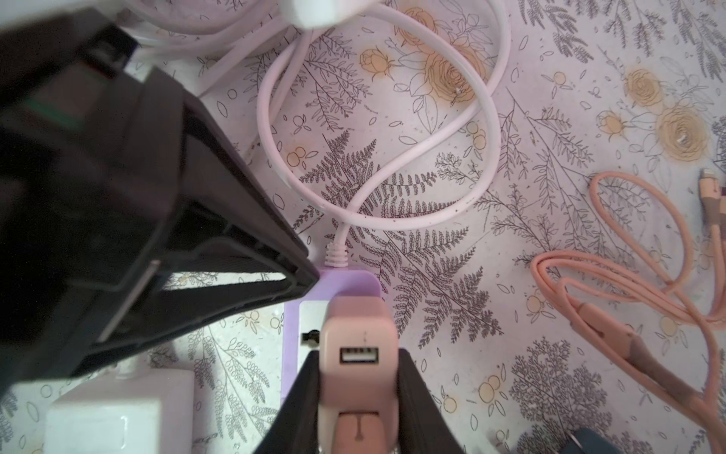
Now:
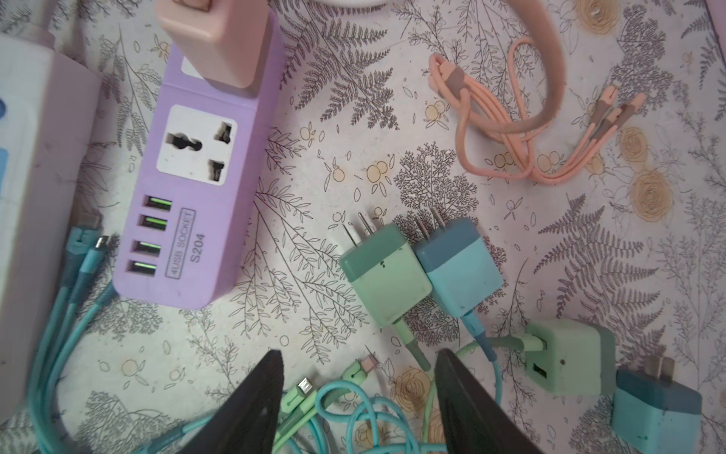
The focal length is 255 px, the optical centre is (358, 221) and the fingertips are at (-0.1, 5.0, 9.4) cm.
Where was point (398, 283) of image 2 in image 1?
out of view
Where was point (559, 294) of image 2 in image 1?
out of view
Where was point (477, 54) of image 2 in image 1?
[567, 223]
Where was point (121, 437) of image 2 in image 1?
out of view
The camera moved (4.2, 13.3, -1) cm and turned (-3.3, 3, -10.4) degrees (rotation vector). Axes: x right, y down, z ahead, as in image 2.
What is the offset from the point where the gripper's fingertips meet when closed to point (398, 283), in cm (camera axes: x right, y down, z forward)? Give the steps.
Match in image 1: out of view, so can't triangulate
Estimated depth ≈ 14.8 cm
Right of the camera ≈ 2.3 cm
Down from the camera ≈ 3.4 cm
From the fingertips = (right, down, depth) - fingertips = (2.3, 3.4, 14.8) - (-0.1, 5.0, 9.4) = (2.4, -1.6, 5.4) cm
Between the fingers? no
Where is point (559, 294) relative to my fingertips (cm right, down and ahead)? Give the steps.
Match in image 1: out of view, so can't triangulate
Estimated depth ≈ 19.3 cm
Right of the camera ≈ 15.2 cm
Down from the camera ≈ 5.2 cm
From the fingertips = (right, down, depth) - fingertips = (15.2, 5.2, 19.3) - (-0.1, 5.0, 9.4) = (15.3, 0.2, 9.9) cm
Between the fingers? no
